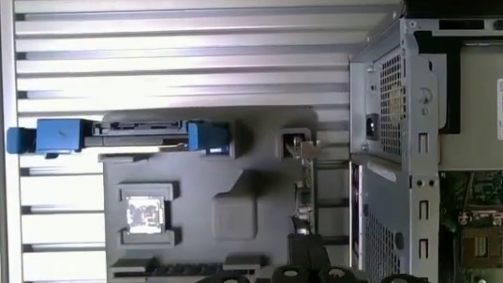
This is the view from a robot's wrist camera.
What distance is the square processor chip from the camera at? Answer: About 360 mm.
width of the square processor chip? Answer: About 36 mm.
